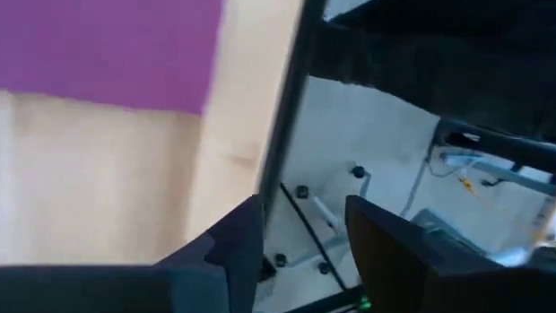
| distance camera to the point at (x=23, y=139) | 133mm |
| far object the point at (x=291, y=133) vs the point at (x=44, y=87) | The point at (x=291, y=133) |
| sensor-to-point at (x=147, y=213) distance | 179mm |
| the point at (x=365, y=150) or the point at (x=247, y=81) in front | The point at (x=247, y=81) |
